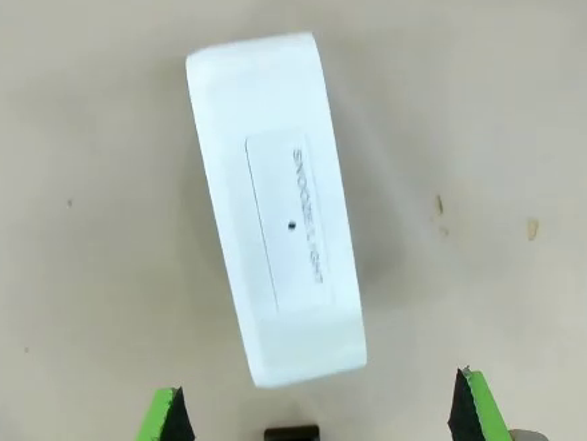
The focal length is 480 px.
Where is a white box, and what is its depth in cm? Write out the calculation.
Position in the image: (278, 206)
Endpoints: (247, 40), (314, 377)
Size in the image = sqrt((314 - 247)^2 + (377 - 40)^2) = 344 px
True size: about 12.9 cm
Distance from the camera = focal length * true size / size in the image = 480 * 12.9 / 344 = 18.0 cm
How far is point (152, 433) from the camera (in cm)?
11.5
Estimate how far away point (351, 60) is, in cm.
22.0
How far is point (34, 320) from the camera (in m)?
0.253
